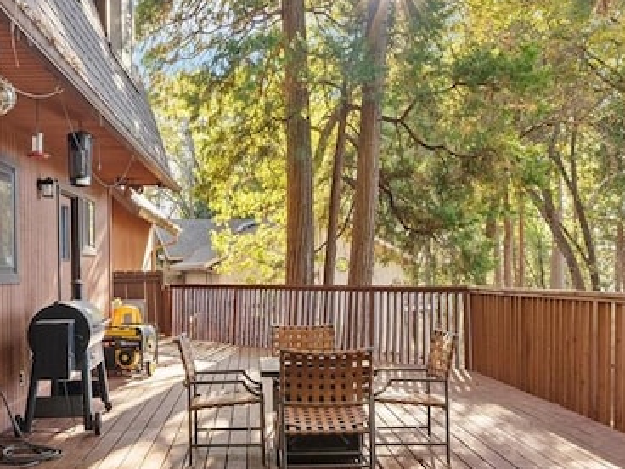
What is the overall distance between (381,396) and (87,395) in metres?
2.31

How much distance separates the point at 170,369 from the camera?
8.70m

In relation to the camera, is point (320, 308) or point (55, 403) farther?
point (320, 308)

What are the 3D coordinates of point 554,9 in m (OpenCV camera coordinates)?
(5.14, -4.81, 15.28)

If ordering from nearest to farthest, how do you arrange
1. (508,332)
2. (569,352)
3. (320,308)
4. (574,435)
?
(574,435)
(569,352)
(508,332)
(320,308)

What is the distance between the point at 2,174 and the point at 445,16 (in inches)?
308

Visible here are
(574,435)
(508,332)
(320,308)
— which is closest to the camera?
(574,435)

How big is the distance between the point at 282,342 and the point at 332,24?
785cm

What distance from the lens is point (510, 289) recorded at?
7918 millimetres

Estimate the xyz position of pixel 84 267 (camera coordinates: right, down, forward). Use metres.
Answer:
(-2.90, 0.42, 8.21)

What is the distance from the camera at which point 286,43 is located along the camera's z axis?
10.7 meters

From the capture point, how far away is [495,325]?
822cm

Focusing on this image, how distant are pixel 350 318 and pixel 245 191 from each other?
6.15m

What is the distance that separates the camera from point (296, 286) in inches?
431

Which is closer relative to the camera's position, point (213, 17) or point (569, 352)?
point (569, 352)

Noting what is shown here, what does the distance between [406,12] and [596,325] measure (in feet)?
21.5

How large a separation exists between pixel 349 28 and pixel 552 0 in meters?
6.25

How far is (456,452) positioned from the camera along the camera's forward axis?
4881mm

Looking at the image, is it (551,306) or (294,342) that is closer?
(294,342)

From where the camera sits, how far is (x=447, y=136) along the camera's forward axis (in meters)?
12.5

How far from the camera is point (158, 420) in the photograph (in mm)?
5745

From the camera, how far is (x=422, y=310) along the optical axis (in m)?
9.34

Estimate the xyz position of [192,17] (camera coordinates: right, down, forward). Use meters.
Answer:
(-2.10, -3.77, 11.67)
